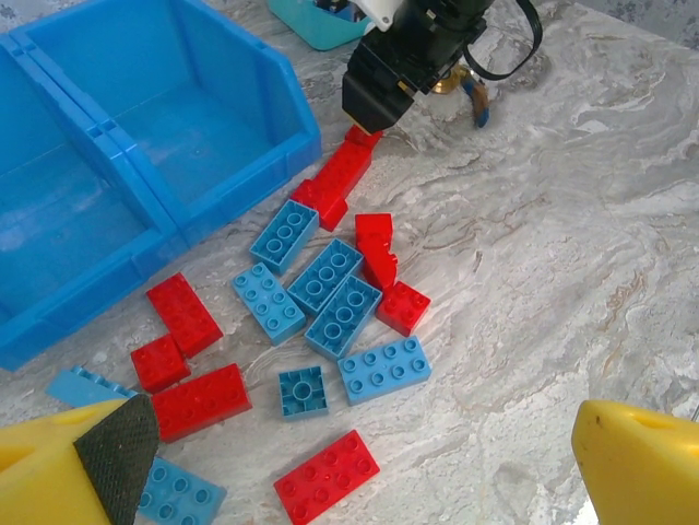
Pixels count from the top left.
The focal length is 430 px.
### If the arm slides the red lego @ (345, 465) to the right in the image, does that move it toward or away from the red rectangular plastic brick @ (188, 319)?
away from

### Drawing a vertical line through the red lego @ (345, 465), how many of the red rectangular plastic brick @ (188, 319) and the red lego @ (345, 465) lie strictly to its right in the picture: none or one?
none

